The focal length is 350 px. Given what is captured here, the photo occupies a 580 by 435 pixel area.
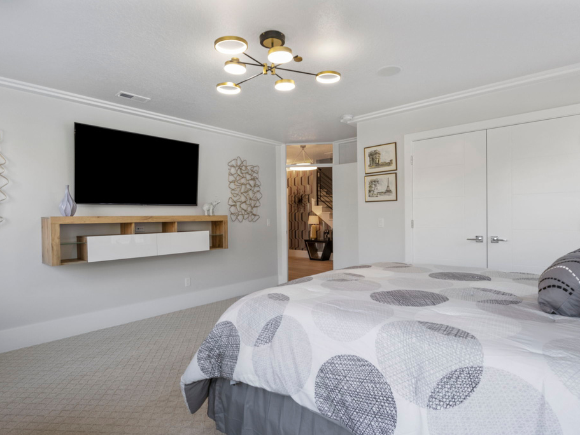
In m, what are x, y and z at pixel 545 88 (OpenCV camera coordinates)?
(2.22, -1.12, 3.07)

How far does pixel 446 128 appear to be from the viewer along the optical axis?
3.60m

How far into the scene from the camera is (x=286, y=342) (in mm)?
1440

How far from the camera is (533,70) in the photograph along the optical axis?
2.97 meters

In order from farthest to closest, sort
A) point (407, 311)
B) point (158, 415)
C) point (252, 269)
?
1. point (252, 269)
2. point (158, 415)
3. point (407, 311)

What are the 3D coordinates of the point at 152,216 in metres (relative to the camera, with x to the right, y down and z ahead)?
(-1.51, -0.01, 3.80)

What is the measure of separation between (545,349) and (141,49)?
2812 millimetres

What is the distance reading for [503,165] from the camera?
327cm

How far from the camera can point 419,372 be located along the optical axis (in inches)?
44.2

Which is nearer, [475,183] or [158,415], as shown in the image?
[158,415]

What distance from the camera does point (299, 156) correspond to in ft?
19.6

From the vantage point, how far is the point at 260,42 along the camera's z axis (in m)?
2.37

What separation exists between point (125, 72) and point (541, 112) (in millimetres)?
3549

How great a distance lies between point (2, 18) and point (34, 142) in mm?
1398

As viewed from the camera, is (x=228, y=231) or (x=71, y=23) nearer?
(x=71, y=23)

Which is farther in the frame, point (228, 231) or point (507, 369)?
point (228, 231)

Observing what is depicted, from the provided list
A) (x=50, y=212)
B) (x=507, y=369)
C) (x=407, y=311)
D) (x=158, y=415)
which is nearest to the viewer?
(x=507, y=369)

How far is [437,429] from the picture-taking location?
1.05 metres

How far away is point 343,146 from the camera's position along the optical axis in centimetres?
546

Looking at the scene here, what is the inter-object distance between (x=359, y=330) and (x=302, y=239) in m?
8.32

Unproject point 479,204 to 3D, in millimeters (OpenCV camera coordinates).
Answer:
(1833, -123, 3413)

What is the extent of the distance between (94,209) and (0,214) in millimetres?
776

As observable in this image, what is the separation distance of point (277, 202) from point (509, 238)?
3.34 m
